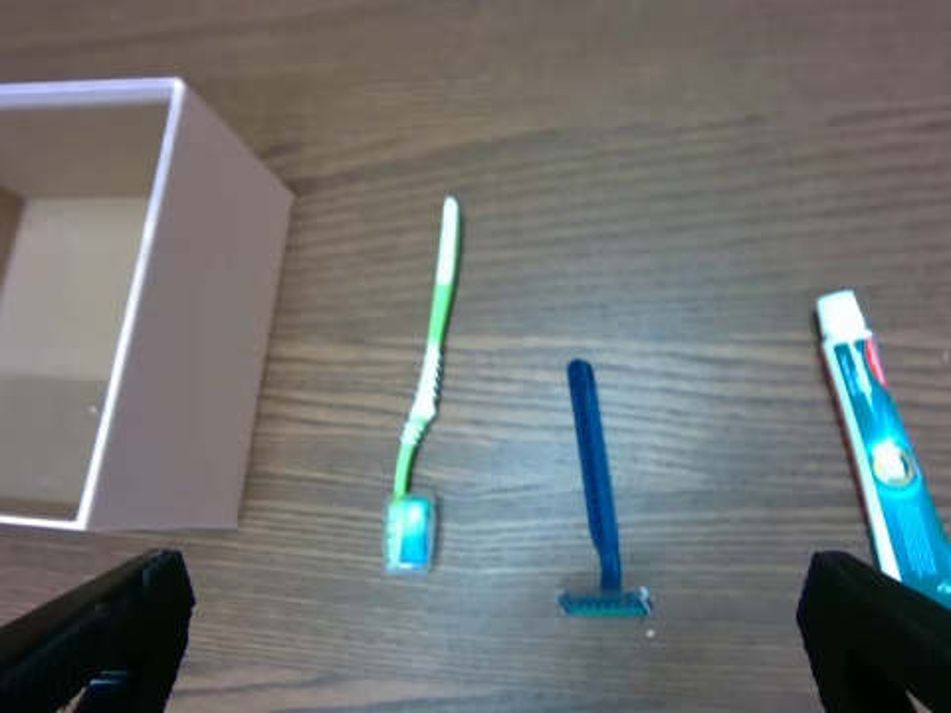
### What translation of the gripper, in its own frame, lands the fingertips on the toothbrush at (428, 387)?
2.9 centimetres left / 7.5 centimetres down / 20.8 centimetres forward

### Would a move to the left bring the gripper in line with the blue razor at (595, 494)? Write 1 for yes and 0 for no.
0

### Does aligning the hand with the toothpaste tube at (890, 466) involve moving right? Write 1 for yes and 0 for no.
1

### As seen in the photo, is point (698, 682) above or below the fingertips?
below

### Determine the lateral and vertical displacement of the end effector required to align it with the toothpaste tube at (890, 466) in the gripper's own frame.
16.5 centimetres right / 8.0 centimetres down

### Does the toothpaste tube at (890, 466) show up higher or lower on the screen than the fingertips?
higher

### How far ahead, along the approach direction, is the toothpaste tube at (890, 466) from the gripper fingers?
14.9 centimetres

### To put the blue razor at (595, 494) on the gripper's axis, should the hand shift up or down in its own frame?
down

